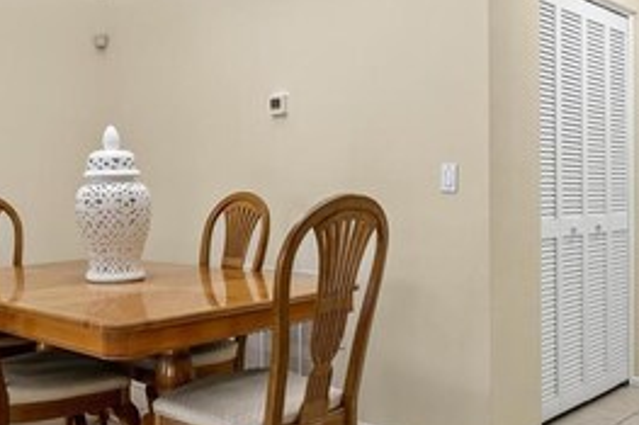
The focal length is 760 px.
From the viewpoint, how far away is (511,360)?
3.11m

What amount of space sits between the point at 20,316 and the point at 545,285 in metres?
2.29

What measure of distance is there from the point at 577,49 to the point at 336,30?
118cm

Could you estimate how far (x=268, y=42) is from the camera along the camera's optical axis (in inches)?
146

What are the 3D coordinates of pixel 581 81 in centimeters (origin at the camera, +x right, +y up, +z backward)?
(125, 64, -373)

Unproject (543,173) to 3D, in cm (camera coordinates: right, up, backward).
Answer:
(99, 18, -345)

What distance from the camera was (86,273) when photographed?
10.1 ft

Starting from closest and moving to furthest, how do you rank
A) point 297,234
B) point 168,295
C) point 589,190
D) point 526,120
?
point 297,234 < point 168,295 < point 526,120 < point 589,190

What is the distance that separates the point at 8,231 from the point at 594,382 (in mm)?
3175

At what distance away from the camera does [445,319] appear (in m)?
3.10

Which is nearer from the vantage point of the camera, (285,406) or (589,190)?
(285,406)

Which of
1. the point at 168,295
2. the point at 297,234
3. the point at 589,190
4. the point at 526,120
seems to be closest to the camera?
the point at 297,234

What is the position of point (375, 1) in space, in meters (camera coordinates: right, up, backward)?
(0.23, 0.92, -3.27)

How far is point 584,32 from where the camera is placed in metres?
3.76

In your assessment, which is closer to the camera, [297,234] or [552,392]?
[297,234]

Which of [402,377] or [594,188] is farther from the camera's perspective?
[594,188]

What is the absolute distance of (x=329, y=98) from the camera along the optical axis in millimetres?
3446

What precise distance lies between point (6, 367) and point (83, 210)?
0.61 metres

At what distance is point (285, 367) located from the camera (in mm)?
2027

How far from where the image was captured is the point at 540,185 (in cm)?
339

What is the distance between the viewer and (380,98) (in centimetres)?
326

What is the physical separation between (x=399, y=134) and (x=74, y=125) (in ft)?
7.17

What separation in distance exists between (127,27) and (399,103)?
79.5 inches
